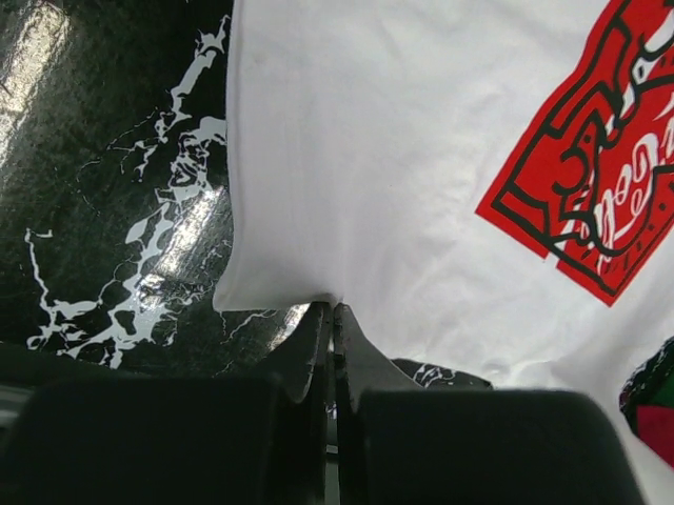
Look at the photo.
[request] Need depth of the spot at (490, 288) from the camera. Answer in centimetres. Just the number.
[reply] 34.1
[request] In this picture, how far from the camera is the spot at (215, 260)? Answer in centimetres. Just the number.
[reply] 23.6
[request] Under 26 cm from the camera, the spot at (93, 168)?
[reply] yes
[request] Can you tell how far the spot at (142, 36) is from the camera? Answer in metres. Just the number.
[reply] 0.179
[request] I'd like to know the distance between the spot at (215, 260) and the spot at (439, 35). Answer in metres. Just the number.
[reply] 0.180
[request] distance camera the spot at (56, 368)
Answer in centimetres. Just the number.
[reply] 22.5
